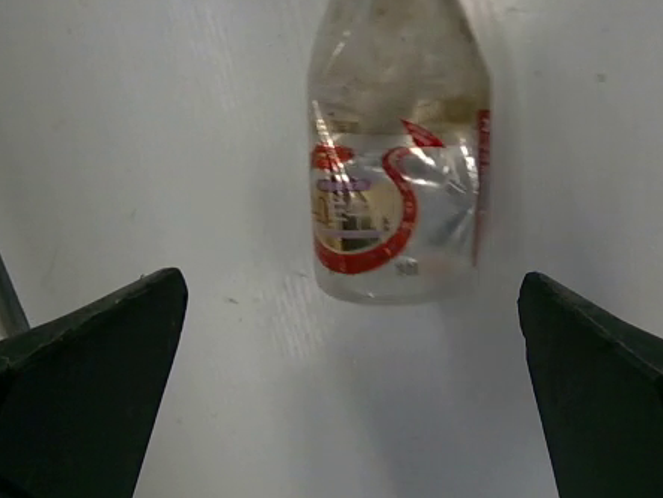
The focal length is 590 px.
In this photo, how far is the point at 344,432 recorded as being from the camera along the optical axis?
0.28 meters

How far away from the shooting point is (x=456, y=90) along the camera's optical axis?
18.9cm

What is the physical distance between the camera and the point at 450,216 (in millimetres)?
193

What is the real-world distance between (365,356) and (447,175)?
0.340 ft

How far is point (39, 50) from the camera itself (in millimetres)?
253

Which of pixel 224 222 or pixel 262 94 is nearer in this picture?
pixel 262 94

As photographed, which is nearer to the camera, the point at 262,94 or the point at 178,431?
the point at 262,94

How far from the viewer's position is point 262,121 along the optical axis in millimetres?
239

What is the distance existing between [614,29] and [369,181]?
10.7 cm

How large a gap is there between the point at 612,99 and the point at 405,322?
0.12 metres

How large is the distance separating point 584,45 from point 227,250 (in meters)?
0.17

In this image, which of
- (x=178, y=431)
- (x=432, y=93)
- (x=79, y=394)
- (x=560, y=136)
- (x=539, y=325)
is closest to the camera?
(x=79, y=394)

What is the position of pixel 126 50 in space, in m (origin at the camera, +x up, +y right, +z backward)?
(0.083, -0.085, -0.243)

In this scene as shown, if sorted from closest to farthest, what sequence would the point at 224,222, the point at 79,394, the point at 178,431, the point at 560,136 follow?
the point at 79,394 → the point at 560,136 → the point at 224,222 → the point at 178,431

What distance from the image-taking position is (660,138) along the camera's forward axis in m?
0.21

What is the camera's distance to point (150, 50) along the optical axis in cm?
24.1

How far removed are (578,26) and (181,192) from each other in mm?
173

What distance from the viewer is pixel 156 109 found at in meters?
0.25

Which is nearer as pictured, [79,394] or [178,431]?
[79,394]

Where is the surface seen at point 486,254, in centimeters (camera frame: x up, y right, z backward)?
(-0.2, 6.3, -23.4)

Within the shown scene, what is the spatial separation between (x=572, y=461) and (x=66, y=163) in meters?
0.24

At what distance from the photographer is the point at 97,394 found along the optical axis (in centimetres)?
11.1

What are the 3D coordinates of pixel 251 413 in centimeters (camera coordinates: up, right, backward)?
(-7.7, -3.7, -28.5)
